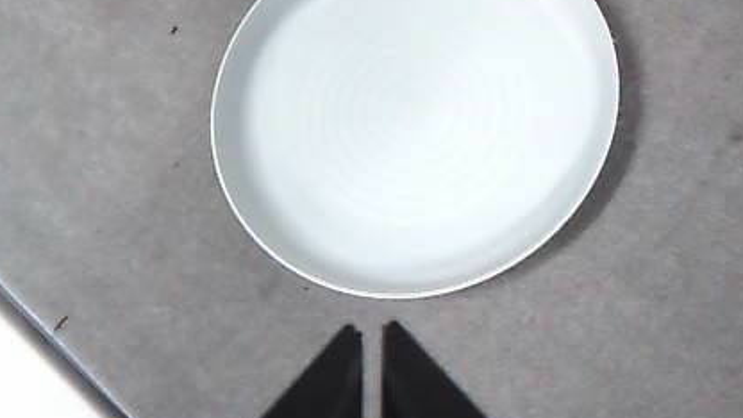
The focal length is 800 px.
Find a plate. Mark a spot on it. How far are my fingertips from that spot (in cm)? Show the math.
Where the fingertips would meet: at (374, 350), depth ≈ 12.3 cm
Plate: at (415, 104), depth ≈ 37.3 cm
Forward = object depth - fingertip depth = 37.3 - 12.3 = 25.0 cm
Right of the fingertips ≈ 2.1 cm
Down from the fingertips ≈ -5.4 cm
Distance = √(forward² + right² + down²) = √(25.0² + 2.1² + (-5.4)²) = 25.7 cm
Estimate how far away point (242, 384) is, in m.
0.351
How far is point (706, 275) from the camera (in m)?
0.319
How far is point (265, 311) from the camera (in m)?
0.360
